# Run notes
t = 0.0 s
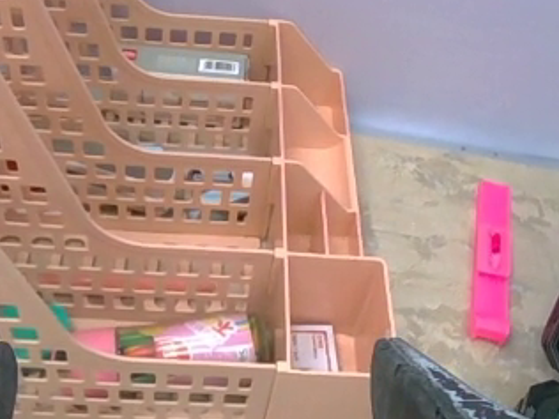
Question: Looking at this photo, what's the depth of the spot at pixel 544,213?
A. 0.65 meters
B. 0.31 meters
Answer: A.

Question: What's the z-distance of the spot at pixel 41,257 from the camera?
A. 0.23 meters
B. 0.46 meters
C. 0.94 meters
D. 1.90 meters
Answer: B.

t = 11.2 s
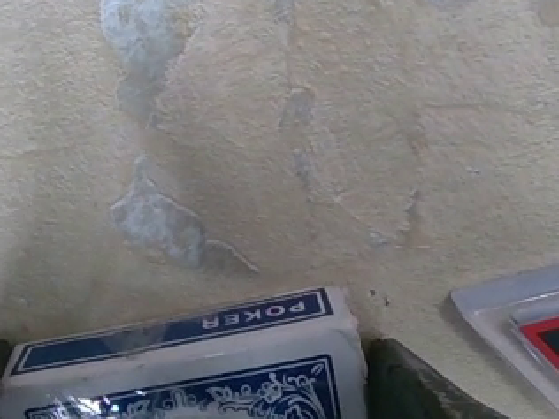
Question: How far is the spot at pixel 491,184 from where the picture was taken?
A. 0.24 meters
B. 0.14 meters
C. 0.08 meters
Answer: B.

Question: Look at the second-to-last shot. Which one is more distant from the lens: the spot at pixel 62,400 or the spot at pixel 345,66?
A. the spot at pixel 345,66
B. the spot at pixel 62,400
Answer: A.

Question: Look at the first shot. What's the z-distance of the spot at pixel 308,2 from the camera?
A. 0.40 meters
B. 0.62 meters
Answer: B.

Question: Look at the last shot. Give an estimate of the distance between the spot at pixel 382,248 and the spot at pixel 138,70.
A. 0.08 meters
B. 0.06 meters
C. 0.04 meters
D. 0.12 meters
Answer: B.

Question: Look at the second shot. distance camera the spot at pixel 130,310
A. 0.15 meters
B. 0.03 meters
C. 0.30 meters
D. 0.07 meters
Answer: A.

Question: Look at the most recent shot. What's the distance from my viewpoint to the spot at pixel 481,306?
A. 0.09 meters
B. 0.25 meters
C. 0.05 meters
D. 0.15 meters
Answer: D.

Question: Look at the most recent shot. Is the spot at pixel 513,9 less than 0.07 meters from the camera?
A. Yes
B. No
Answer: B.

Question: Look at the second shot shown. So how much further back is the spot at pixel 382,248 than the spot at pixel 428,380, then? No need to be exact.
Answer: 0.03 meters.

